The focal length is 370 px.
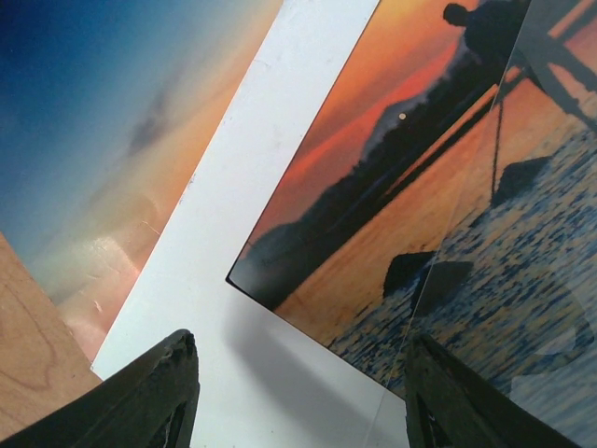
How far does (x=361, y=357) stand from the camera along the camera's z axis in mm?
103

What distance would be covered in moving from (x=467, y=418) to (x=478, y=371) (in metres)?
0.041

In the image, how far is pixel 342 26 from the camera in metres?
0.104

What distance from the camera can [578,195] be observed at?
0.090 meters

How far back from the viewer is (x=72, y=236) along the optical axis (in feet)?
0.423

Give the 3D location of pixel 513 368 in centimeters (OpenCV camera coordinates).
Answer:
(5.6, 3.8, 9.4)

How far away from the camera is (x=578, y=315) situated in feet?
0.297

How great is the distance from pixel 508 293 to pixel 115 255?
0.121 metres

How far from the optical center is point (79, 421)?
0.054 meters

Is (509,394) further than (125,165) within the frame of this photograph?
No

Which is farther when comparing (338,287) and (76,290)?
(76,290)

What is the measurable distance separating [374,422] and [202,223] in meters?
0.077

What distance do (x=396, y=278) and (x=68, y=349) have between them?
119 mm

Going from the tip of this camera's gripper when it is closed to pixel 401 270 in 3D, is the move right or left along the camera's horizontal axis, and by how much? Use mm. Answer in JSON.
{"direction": "right", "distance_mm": 27}

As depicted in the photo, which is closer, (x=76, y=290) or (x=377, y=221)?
(x=377, y=221)

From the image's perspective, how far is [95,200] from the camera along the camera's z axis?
0.125 m

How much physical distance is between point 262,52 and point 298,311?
0.078 m

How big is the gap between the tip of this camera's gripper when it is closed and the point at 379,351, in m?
0.022

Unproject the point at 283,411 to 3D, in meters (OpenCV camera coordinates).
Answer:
(-0.005, 0.057, 0.109)

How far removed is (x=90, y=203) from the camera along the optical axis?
0.412 feet

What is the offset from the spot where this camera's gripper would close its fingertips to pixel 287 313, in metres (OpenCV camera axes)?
(-0.005, -0.006, 0.013)

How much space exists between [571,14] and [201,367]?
5.56 inches

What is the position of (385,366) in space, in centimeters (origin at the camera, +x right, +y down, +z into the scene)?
(2.4, 4.0, 10.2)

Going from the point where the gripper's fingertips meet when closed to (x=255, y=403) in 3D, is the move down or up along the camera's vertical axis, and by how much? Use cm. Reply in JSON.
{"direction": "down", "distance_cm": 2.3}

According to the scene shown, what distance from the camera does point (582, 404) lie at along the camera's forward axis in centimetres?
9.0
